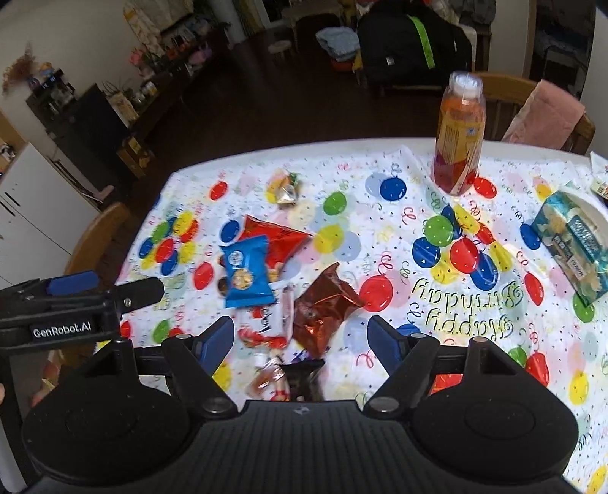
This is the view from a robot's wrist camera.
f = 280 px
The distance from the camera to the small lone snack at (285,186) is forty-four centimetres.
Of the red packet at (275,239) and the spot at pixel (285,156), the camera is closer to the red packet at (275,239).
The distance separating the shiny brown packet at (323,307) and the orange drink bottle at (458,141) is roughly twenty-seven centimetres.
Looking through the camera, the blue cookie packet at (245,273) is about thirty-three centimetres away.
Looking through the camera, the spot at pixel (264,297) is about thirty-three centimetres away.
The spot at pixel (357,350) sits thirty-two centimetres from the camera.
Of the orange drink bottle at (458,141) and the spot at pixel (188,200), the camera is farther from the spot at pixel (188,200).
